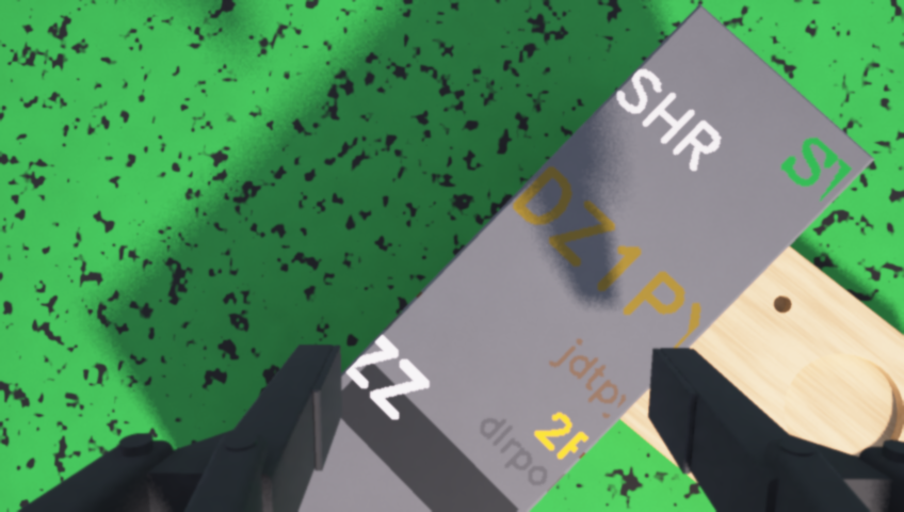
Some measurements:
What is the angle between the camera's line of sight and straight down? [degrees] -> 5 degrees
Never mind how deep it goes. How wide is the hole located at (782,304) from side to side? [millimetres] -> 6 millimeters
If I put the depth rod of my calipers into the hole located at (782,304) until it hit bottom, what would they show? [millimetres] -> 6 millimeters
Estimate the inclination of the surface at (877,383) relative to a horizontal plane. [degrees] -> 0 degrees
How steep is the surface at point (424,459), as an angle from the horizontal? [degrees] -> 0 degrees
